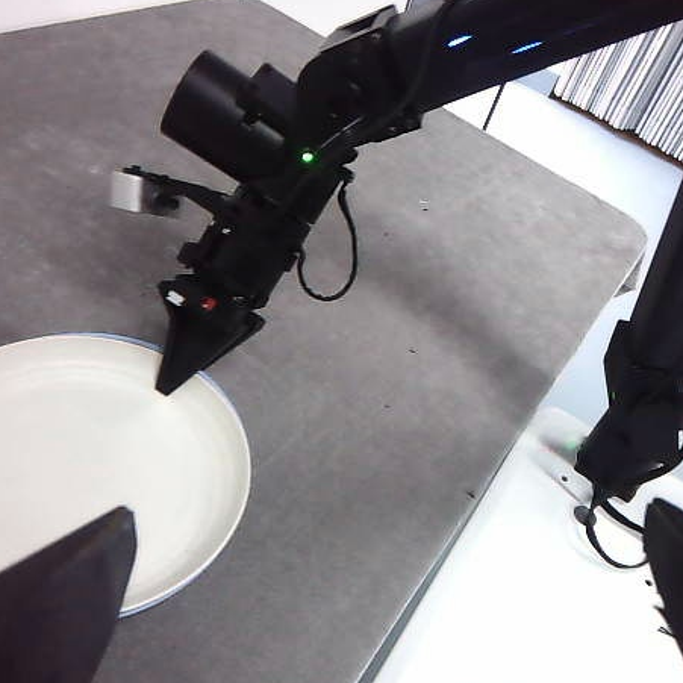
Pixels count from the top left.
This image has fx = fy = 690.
Relative to my fingers, the white plate at <46, 432> is on my left.
Moving straight along its axis, the tool tip reaches the level of the white plate at <46, 432> after thirty-one centimetres.
